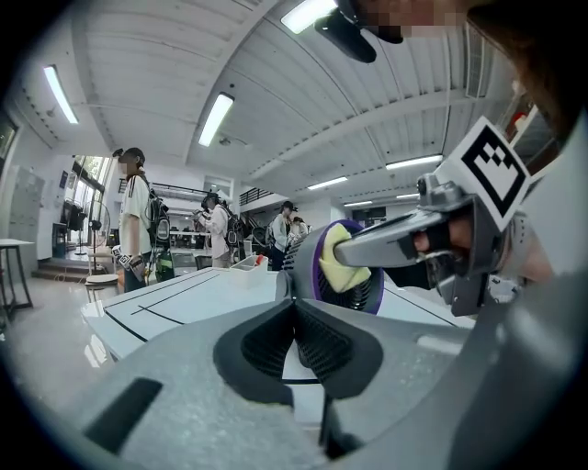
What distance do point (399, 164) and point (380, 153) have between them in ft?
1.71

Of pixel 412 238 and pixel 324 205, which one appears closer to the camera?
pixel 412 238

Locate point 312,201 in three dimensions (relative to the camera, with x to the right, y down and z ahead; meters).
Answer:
(0.762, -1.236, 5.672)

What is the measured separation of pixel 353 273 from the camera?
143 mm

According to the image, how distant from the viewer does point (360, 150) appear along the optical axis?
2676mm

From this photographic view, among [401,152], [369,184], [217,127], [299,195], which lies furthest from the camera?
[299,195]

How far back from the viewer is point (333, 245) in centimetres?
14.9

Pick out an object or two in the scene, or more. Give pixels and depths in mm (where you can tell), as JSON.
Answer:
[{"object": "fan", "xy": [367, 292]}, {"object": "cloth", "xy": [344, 270], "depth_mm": 143}]

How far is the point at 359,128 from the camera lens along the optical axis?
1829 mm

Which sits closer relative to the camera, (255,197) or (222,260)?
(222,260)

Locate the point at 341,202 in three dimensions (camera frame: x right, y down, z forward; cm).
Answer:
(199.0, -122.5, 567.8)

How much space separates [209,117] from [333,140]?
88.21 inches

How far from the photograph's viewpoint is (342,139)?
7.870ft

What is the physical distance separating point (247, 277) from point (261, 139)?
9.479 ft

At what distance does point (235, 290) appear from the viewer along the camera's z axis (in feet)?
1.34

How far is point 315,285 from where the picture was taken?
0.458ft

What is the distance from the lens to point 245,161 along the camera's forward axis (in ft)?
10.59

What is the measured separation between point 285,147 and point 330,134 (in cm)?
103.4
